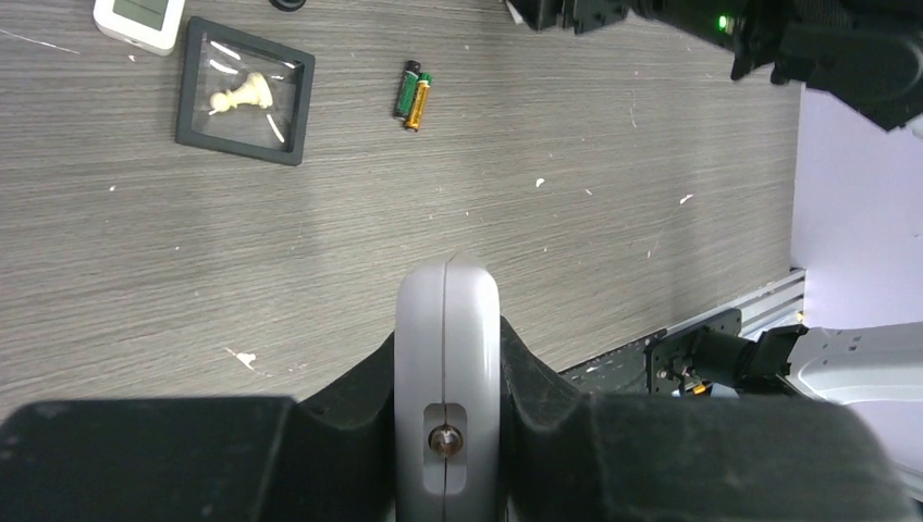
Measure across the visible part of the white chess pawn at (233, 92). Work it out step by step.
Actual size ≈ 3.1 cm
Opposite edges: (212, 95), (269, 89)
Apparent size = √((269 − 212)² + (95 − 89)²) = 57 px
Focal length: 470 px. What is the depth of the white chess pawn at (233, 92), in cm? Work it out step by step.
Depth = focal length × actual size / apparent size = 470 × 3.1 / 57 = 25.6 cm
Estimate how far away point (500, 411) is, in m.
0.069
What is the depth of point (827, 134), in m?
0.672
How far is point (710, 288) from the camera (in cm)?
61.1
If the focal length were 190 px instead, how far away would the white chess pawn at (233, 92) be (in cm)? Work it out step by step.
Depth = focal length × actual size / apparent size = 190 × 3.1 / 57 = 10.3 cm
